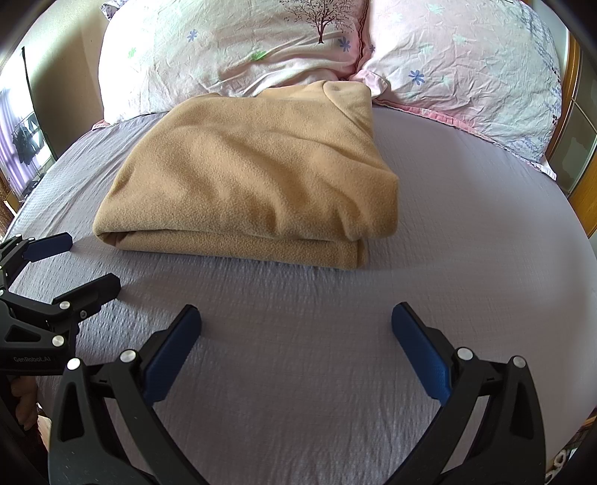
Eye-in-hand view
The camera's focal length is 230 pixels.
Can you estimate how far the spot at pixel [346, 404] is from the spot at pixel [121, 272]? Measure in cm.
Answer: 16.5 centimeters.
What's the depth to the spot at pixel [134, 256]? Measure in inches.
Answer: 5.4 inches.
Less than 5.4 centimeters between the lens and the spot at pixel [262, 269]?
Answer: Nope.
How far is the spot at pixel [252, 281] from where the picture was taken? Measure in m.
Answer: 0.128 meters.
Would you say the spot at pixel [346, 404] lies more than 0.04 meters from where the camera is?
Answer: Yep.
